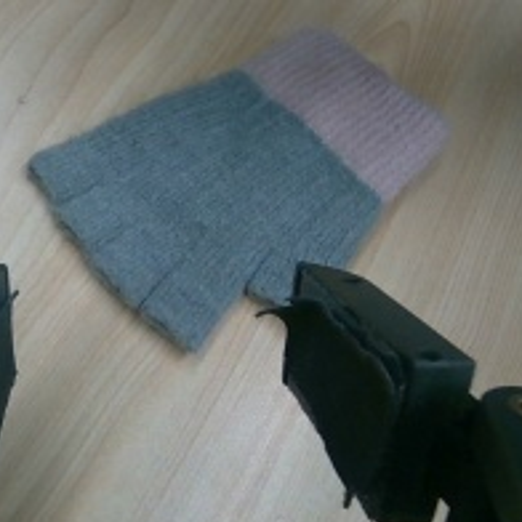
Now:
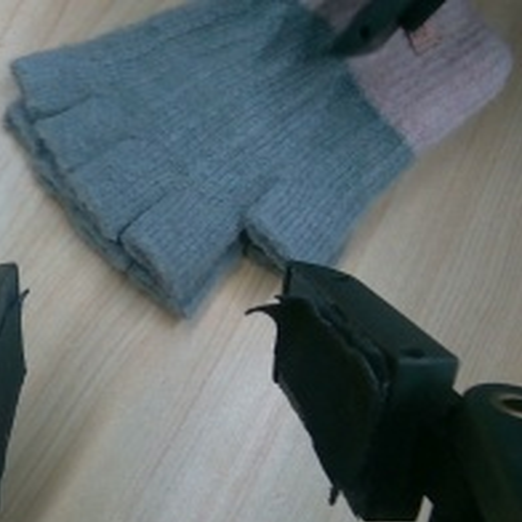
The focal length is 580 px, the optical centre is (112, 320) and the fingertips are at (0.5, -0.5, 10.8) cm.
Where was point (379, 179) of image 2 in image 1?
[364, 229]
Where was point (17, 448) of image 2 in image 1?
[35, 470]
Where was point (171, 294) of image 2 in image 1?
[179, 330]
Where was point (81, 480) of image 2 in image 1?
[95, 501]
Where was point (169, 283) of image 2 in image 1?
[177, 320]
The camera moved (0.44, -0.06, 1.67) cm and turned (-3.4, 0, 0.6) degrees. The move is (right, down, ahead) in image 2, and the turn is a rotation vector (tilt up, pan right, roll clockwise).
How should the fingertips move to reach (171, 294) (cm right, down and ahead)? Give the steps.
In image 1: (179, 330)
Lens distortion: small
With the camera's turn undone = (179, 330) rotated by (3.4, 0, -0.6) degrees = (179, 295)
Parallax in x = 179 − 171 = 8 px, too small to triangulate
Depth ≈ 18.1 cm
Right of the camera = (x − centre x) × depth / focal length = (171 − 112) × 18.1 / 580 = 1.8 cm
Down from the camera = (y − centre y) × depth / focal length = (294 − 320) × 18.1 / 580 = -0.8 cm
Offset = (right, down, depth) − fingertips = (1.8, -0.8, 18.1) − (0.5, -0.5, 10.8) = (1.3, -0.3, 7.3) cm
Between the fingers? no
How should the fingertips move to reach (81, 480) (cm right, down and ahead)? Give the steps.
In image 1: (95, 501)
Lens distortion: small
With the camera's turn undone = (95, 501) rotated by (3.4, 0, -0.6) degrees = (97, 464)
Parallax in x = 97 − 81 = 16 px
Pixels from centre = 97 − 112 = -15 px
Depth = (focal length × move right − pixels from centre × move ahead) / parallax = (580 × 0.44 − (-15) × 1.67) / 16 = (255.2 − (-25.05)) / 16 = 280.25 / 16 = 17.5 cm
Right of the camera = (x − centre x) × depth / focal length = (81 − 112) × 17.5 / 580 = -0.9 cm
Down from the camera = (y − centre y) × depth / focal length = (480 − 320) × 17.5 / 580 = 4.8 cm
Offset = (right, down, depth) − fingertips = (-0.9, 4.8, 17.5) − (0.5, -0.5, 10.8) = (-1.4, 5.3, 6.7) cm
Between the fingers? no
